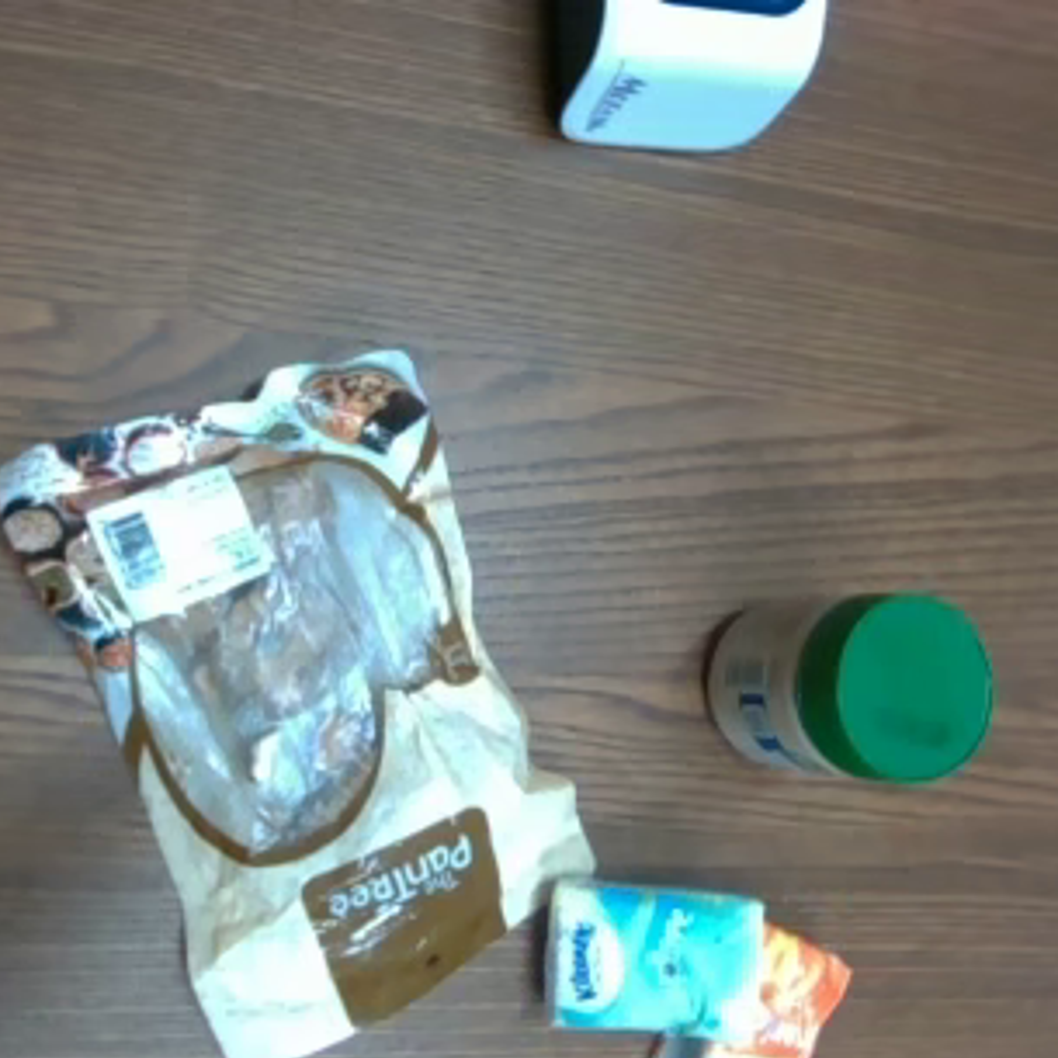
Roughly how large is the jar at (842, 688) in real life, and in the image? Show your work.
True span ≈ 9.9 cm
Endpoints: (709, 688), (990, 688)
Span in the image = 990 - 709 = 281 px
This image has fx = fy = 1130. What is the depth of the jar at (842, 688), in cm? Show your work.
Distance = focal length * true span / span in the image = 1130 * 9.9 / 281 = 39.8 cm
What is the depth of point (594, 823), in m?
0.440
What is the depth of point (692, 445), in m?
0.458
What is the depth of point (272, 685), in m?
0.382
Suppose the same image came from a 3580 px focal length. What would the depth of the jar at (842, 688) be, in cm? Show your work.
Distance = focal length * true span / span in the image = 3580 * 9.9 / 281 = 126.1 cm
